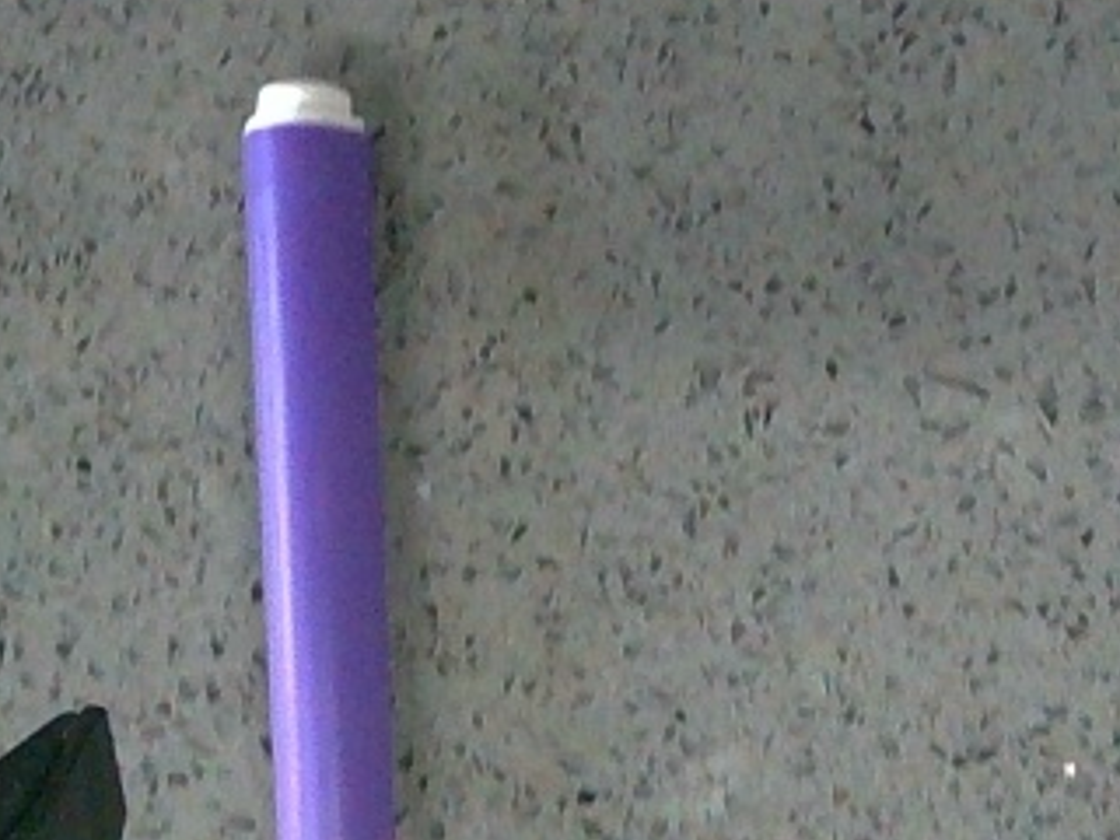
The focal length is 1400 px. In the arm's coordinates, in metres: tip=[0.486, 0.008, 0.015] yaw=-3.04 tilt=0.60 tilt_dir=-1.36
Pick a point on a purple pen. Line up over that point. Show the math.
Purple pen: pixel (306, 145)
Going straight down, the gripper lands at: (648, 681)
Offset right in the image: about -0.043 m
Offset up in the image: about 0.066 m
Image right, in the arm's axes = (cos(yaw), sin(yaw)) = (cos(-3.04), sin(-3.04)) = (-0.995, -0.101)
Image up, in the arm's axes = (-sin(yaw), cos(yaw)) = (0.101, -0.995)
Move = offset right * image right + offset up * image up = -0.043 * (-0.995, -0.101) + 0.066 * (0.101, -0.995) = (0.049, -0.061) m
Goal = tip + move = (0.486, 0.008) + (0.049, -0.061) = (0.535, -0.053) m
Distance to move = sqrt(0.049^2 + (-0.061)^2) = 0.078 m
Already lined up (within 0.02 m)? 0.078 >= 0.02, so no
